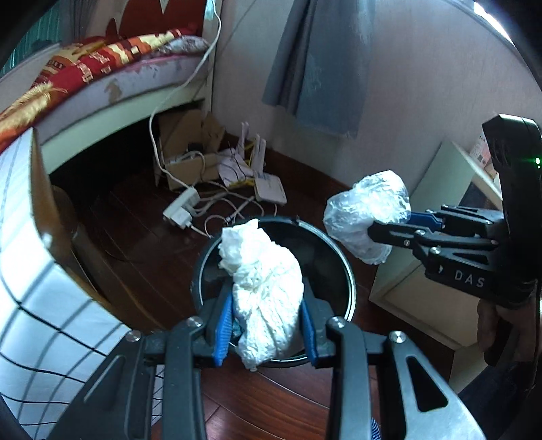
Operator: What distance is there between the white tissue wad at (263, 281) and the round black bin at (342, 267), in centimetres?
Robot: Estimated: 24.9cm.
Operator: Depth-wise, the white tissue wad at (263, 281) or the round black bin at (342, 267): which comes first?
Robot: The white tissue wad, I think.
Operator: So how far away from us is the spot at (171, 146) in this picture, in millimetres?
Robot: That's 808mm.
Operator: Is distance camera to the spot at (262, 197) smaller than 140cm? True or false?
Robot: True
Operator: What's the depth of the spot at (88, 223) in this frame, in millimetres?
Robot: Around 571mm.
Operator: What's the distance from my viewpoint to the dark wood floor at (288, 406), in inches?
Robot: 13.6in, roughly.
